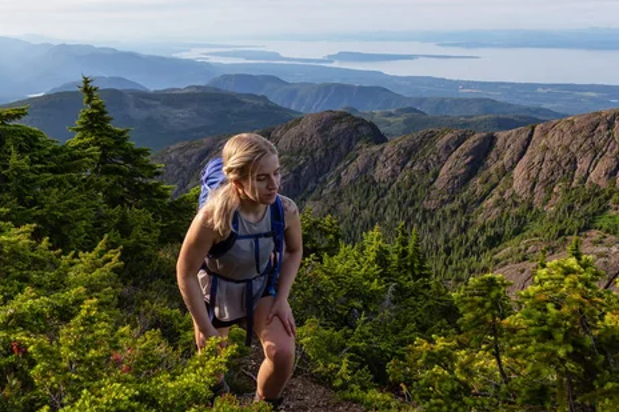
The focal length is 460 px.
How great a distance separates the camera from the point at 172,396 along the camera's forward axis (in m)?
3.73

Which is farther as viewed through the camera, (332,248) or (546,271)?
(332,248)

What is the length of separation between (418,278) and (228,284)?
2485 centimetres

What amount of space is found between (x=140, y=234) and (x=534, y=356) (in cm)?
1217

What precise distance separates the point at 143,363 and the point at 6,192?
10.1 m

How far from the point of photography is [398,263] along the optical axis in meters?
27.0

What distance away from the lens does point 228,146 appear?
14.3ft

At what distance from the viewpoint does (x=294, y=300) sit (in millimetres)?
13599

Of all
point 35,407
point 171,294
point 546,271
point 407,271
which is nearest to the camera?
point 35,407

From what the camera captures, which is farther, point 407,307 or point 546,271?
point 407,307

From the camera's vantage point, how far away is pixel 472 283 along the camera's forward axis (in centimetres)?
425

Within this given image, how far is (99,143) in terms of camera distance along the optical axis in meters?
20.1

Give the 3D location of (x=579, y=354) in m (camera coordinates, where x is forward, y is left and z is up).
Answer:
(4.01, -2.41, -1.32)

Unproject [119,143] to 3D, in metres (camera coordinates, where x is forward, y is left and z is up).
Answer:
(20.90, 8.31, 2.77)

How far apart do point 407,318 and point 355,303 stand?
3.51 meters

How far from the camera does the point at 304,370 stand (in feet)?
33.8

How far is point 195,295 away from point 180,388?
912mm

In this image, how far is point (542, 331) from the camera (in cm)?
395

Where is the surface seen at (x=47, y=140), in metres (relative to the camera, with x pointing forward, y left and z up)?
(17.00, 9.24, 2.33)

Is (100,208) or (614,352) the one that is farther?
(100,208)

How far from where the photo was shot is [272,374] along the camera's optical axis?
4.85 m

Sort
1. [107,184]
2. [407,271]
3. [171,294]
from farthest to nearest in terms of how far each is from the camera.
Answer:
[407,271], [107,184], [171,294]

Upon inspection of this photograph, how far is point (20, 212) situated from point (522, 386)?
1131 cm
